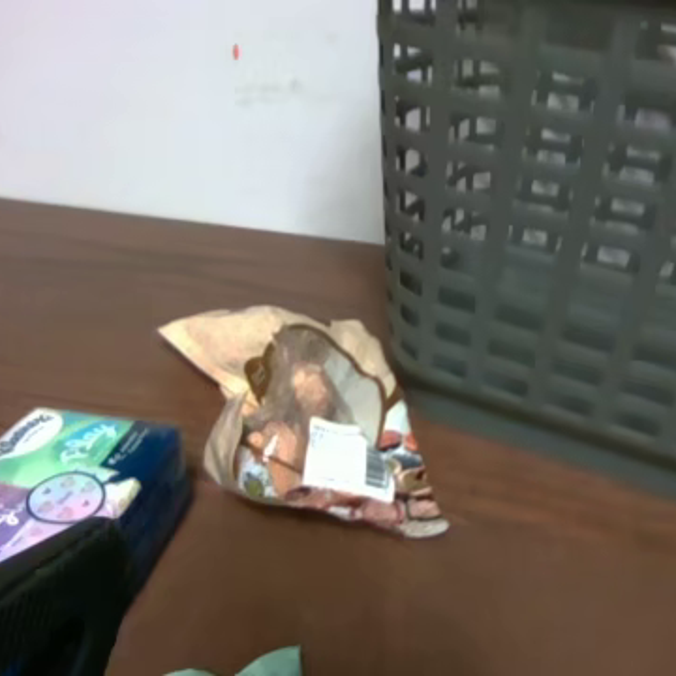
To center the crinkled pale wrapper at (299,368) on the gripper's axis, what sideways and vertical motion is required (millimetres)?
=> Left: 68 mm, down: 96 mm.
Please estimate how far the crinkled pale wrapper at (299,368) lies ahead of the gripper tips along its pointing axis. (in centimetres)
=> Approx. 23.2 cm.
